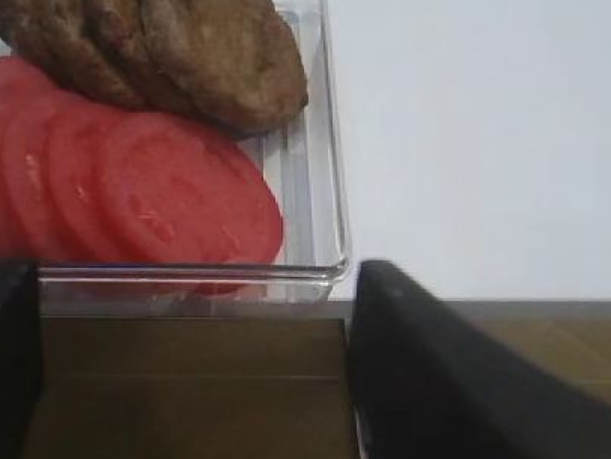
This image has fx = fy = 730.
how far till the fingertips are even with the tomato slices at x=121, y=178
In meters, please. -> 0.146
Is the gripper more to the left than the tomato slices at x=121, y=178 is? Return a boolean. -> false
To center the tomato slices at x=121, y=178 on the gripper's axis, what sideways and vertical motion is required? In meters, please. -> left: 0.027 and down: 0.037
